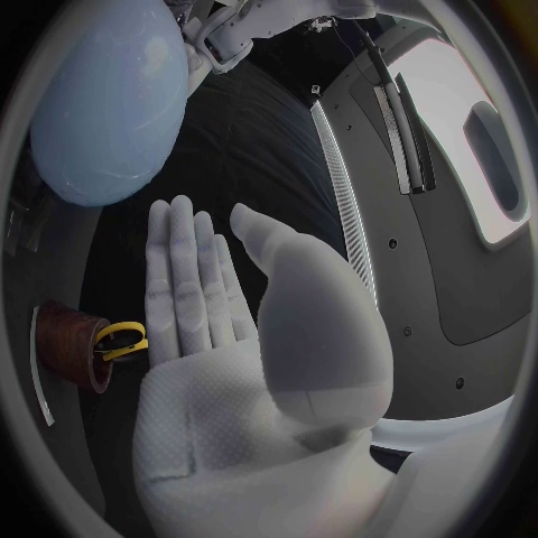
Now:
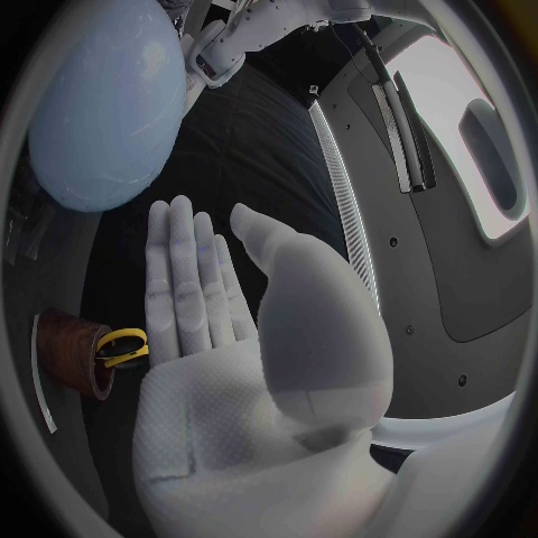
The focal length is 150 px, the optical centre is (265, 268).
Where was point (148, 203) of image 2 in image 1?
[148, 203]
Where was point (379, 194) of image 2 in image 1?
[379, 195]
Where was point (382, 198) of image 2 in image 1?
[382, 200]
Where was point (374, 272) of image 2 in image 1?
[373, 274]
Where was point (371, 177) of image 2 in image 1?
[371, 178]
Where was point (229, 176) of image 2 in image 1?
[229, 174]
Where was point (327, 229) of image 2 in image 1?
[327, 229]
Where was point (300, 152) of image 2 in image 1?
[301, 152]
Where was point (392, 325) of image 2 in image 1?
[390, 326]
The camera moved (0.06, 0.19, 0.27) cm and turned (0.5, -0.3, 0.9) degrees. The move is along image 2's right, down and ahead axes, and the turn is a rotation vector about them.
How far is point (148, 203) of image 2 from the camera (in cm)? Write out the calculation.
In image 1: (148, 203)
Lens distortion: too large to triangulate
Estimated depth ≈ 54.5 cm
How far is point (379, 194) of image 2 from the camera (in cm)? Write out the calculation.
In image 1: (379, 195)
Lens distortion: too large to triangulate
Estimated depth ≈ 117.2 cm
